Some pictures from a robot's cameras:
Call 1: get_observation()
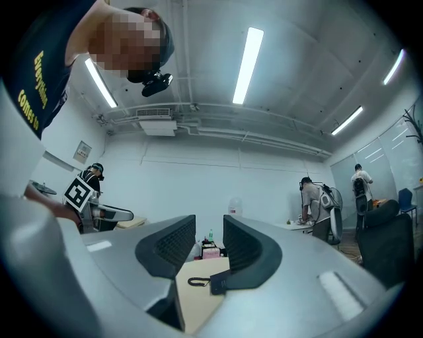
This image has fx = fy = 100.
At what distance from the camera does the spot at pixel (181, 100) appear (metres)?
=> 2.23
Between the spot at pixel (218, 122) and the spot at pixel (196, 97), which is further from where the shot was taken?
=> spot at pixel (218, 122)
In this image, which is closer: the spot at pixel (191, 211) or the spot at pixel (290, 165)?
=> spot at pixel (191, 211)
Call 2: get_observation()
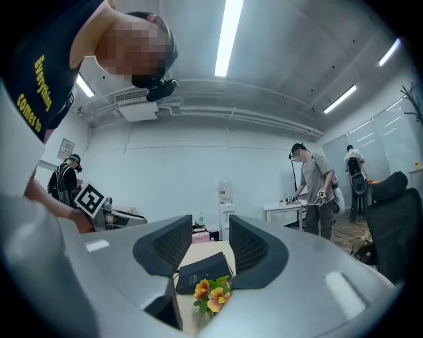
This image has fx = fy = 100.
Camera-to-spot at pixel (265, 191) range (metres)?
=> 2.19
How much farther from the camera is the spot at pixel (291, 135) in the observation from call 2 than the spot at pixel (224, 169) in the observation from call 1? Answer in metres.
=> 0.38
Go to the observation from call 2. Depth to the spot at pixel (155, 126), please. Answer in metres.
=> 2.29
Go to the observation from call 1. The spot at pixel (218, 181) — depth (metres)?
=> 2.32
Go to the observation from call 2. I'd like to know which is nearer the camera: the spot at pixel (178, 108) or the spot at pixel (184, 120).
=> spot at pixel (178, 108)
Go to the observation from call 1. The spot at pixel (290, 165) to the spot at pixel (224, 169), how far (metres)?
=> 2.17
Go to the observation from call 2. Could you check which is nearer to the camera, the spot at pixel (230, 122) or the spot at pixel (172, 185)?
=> spot at pixel (172, 185)
